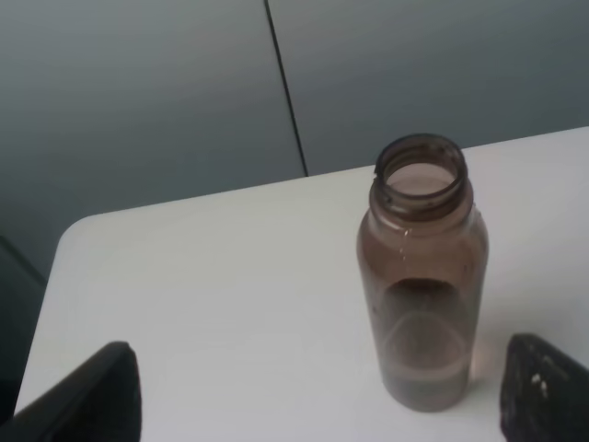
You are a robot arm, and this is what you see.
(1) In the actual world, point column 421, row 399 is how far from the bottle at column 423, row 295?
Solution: Close to 12.4 cm.
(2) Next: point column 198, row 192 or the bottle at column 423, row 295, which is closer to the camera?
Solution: The bottle at column 423, row 295 is in front.
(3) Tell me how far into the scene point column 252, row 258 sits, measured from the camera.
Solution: Point column 252, row 258 sits about 49.3 cm away.
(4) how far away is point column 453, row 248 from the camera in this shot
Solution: It's about 25.6 cm away.
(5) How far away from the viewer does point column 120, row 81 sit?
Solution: Estimated at 59.9 cm.
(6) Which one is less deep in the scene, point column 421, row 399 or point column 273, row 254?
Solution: I'd say point column 421, row 399.
